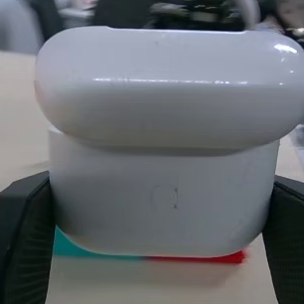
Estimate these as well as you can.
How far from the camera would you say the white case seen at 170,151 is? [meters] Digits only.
0.08
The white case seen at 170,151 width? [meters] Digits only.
0.05
